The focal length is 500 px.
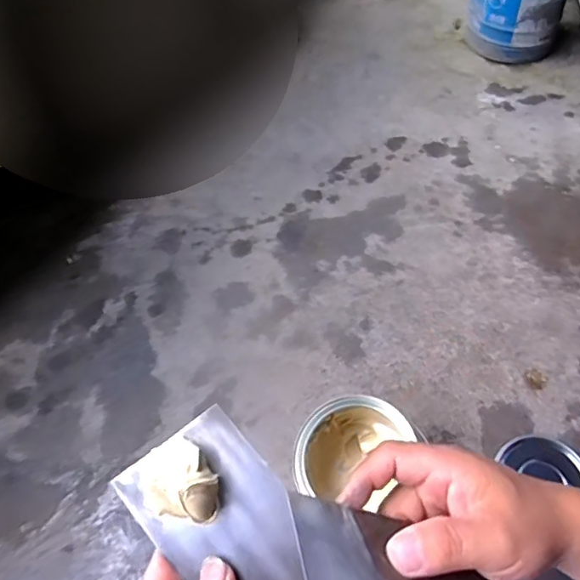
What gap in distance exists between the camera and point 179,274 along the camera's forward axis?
42.03 inches

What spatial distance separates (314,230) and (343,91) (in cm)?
49.1

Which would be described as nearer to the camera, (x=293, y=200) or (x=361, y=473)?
(x=361, y=473)

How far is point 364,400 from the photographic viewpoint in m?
0.689

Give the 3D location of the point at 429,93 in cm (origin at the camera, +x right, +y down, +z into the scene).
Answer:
(39.8, -56.5, 135.8)

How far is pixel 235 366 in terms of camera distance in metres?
0.915

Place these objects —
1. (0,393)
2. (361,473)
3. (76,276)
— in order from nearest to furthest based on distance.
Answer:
1. (361,473)
2. (0,393)
3. (76,276)

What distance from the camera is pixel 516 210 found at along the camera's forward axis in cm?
105.2

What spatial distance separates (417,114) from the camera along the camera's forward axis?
1.289 metres

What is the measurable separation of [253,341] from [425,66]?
101.9cm

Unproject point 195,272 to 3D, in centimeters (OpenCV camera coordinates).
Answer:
(-18.7, -4.1, 106.4)

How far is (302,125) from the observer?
1.287 m

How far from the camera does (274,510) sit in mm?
281

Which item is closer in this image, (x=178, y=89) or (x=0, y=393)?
(x=0, y=393)

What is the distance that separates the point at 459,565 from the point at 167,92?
1364mm

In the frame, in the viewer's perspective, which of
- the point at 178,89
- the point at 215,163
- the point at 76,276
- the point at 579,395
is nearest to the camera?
the point at 579,395

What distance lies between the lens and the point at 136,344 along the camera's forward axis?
986mm

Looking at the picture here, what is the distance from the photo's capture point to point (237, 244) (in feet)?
3.625

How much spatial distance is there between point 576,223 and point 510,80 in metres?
0.563

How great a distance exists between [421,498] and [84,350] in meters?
0.834

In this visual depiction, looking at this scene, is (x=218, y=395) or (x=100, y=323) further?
(x=100, y=323)

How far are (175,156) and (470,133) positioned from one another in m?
0.851

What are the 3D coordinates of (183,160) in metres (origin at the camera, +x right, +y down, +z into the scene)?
(-0.315, -0.396, 1.541)
